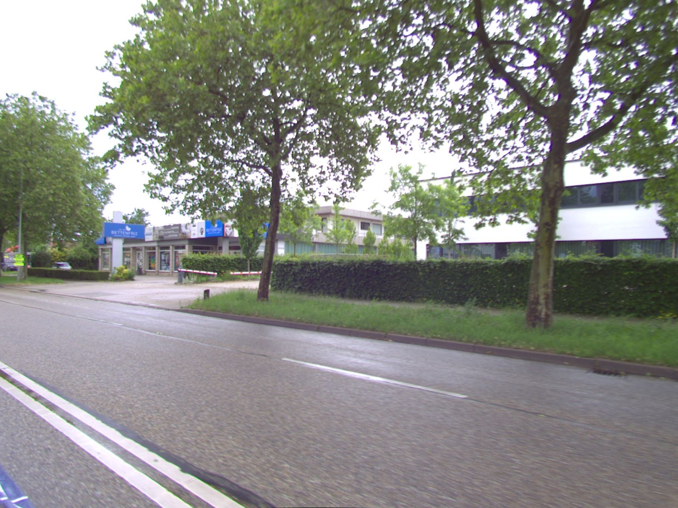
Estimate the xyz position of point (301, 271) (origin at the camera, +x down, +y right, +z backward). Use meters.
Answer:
(0.77, -1.76, -19.57)

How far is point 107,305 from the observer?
666 inches

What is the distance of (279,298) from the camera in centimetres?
1616

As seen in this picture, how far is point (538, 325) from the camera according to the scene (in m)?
9.28

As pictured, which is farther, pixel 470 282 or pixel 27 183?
pixel 27 183

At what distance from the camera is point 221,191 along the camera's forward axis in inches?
768

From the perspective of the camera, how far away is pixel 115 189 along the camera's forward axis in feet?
125

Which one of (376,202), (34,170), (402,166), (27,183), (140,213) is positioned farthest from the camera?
(140,213)

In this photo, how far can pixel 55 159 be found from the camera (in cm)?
3158

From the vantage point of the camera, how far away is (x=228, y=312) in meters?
13.3

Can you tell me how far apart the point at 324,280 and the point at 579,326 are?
1112cm

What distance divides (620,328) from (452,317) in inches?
131

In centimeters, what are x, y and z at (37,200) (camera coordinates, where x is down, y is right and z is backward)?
(-396, -2268, -3082)

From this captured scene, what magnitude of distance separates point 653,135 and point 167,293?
833 inches

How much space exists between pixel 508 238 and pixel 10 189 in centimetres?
3620

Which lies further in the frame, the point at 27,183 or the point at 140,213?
the point at 140,213

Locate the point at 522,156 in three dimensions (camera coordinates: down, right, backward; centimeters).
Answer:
(-284, 547, -1292)

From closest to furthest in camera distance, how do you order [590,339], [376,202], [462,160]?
[590,339]
[462,160]
[376,202]

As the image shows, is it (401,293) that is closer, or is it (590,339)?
(590,339)

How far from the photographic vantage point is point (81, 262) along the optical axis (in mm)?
61016

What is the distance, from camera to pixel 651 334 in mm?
8412

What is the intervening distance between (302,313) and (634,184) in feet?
74.3

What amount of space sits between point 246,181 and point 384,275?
22.8 ft
